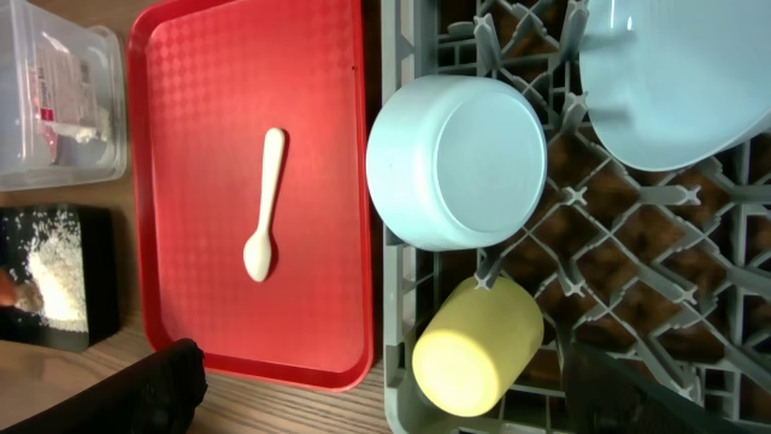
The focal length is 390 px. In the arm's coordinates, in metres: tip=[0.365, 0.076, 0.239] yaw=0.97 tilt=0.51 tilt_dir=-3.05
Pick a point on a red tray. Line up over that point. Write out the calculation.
Red tray: pixel (247, 65)
Spot straight below the gripper: (480, 250)
Offset right in the image ≈ -0.241 m
Offset up in the image ≈ 0.178 m
Image right, in the arm's axes = (cos(yaw), sin(yaw)) = (cos(0.97), sin(0.97)) = (0.565, 0.825)
Image up, in the arm's axes = (-sin(yaw), cos(yaw)) = (-0.825, 0.565)
Move = offset right × image right + offset up × image up = -0.241 × (0.565, 0.825) + 0.178 × (-0.825, 0.565) = (-0.283, -0.098) m
Goal = tip + move = (0.365, 0.076) + (-0.283, -0.098) = (0.082, -0.022) m
Distance to move = √((-0.283)² + (-0.098)²) = 0.299 m
Lined up to begin with (within 0.02 m)? 0.299 ≥ 0.02, so no
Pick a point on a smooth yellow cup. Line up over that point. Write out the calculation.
Smooth yellow cup: pixel (477, 345)
Spot straight below the gripper: (480, 250)
Offset right in the image ≈ 0.008 m
Offset up in the image ≈ -0.044 m
Image right, in the arm's axes = (cos(yaw), sin(yaw)) = (cos(0.97), sin(0.97)) = (0.565, 0.825)
Image up, in the arm's axes = (-sin(yaw), cos(yaw)) = (-0.825, 0.565)
Move = offset right × image right + offset up × image up = 0.008 × (0.565, 0.825) + (-0.044) × (-0.825, 0.565) = (0.041, -0.018) m
Goal = tip + move = (0.365, 0.076) + (0.041, -0.018) = (0.406, 0.058) m
Distance to move = √(0.041² + (-0.018)²) = 0.045 m
Lined up to begin with (within 0.02 m)? 0.045 ≥ 0.02, so no
